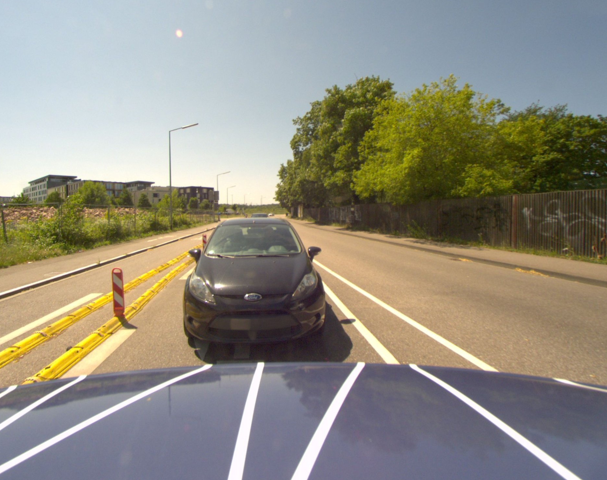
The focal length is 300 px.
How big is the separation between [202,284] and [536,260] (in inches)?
439

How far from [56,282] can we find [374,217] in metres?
19.8

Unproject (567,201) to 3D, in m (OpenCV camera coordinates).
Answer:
(7.98, -1.26, 10.37)

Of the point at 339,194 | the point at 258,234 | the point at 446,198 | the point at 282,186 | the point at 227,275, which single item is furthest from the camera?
the point at 282,186

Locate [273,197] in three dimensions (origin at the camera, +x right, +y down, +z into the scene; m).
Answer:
(-7.09, -9.55, 65.51)

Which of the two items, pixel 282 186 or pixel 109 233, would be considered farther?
pixel 282 186

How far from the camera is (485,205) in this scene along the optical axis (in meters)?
13.4

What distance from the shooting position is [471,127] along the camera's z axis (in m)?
16.0

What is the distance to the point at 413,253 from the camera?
42.9 feet

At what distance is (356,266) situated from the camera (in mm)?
9520

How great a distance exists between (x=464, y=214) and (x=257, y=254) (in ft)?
40.3

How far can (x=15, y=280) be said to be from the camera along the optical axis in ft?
21.9

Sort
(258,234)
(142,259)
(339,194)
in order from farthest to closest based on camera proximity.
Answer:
(339,194), (142,259), (258,234)

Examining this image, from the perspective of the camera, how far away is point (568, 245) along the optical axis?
10453 mm

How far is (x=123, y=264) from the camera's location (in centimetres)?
944

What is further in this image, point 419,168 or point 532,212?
point 419,168

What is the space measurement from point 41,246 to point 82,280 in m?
4.79

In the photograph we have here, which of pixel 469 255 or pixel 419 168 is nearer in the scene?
pixel 469 255

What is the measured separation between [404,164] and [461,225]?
3.74 meters

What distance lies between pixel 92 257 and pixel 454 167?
16.5m

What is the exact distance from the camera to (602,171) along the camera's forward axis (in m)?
47.9

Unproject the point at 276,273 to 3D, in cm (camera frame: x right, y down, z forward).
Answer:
(-36, 40, 367)

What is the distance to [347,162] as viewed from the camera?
24.3 meters
